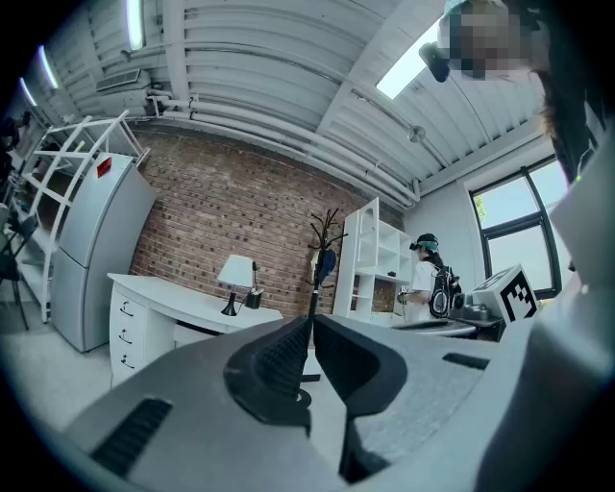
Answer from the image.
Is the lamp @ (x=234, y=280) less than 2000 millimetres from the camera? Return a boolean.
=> true
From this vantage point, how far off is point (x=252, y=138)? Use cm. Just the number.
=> 154.4
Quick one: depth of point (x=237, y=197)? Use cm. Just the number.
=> 139.8
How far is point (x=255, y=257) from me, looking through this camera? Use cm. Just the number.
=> 134.5
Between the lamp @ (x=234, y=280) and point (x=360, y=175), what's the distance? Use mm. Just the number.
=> 1854
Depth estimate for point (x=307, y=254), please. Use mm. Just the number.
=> 1539
